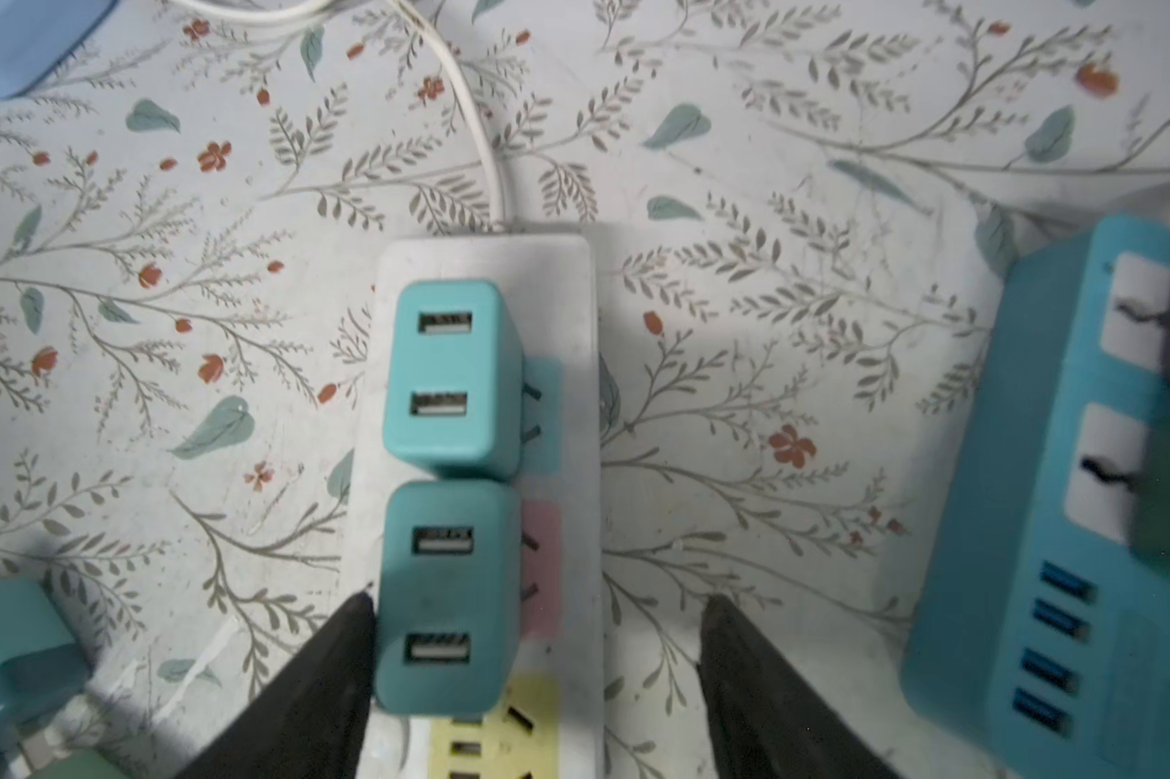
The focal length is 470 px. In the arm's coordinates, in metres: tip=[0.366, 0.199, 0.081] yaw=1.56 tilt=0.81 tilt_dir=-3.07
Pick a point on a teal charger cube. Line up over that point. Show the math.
Teal charger cube: at (448, 616)
Spot straight below the gripper: (546, 594)
Offset right in the picture ≈ -0.016 m
Offset up in the picture ≈ 0.001 m
Picture right, in the arm's axes = (cos(yaw), sin(yaw)) = (cos(1.56), sin(1.56)) = (0.011, 1.000)
Picture up, in the arm's axes = (-sin(yaw), cos(yaw)) = (-1.000, 0.011)
Move = offset right * picture right + offset up * picture up = -0.016 * (0.011, 1.000) + 0.001 * (-1.000, 0.011) = (-0.001, -0.016) m
New position = tip + move = (0.366, 0.199) + (-0.001, -0.016) = (0.365, 0.183) m
Length of the move = sqrt((-0.001)^2 + (-0.016)^2) = 0.016 m
Already lined up (within 0.02 m)? 0.016 < 0.02, so yes
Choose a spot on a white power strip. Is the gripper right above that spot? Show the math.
White power strip: at (539, 269)
Spot straight below the gripper: (546, 594)
Offset right in the picture ≈ -0.001 m
Offset up in the picture ≈ 0.094 m
Picture right, in the arm's axes = (cos(yaw), sin(yaw)) = (cos(1.56), sin(1.56)) = (0.011, 1.000)
Picture up, in the arm's axes = (-sin(yaw), cos(yaw)) = (-1.000, 0.011)
Move = offset right * picture right + offset up * picture up = -0.001 * (0.011, 1.000) + 0.094 * (-1.000, 0.011) = (-0.094, 0.000) m
New position = tip + move = (0.366, 0.199) + (-0.094, 0.000) = (0.272, 0.199) m
Length of the move = sqrt((-0.094)^2 + 0.000^2) = 0.094 m
Lined up (within 0.02 m)? 0.094 >= 0.02, so no
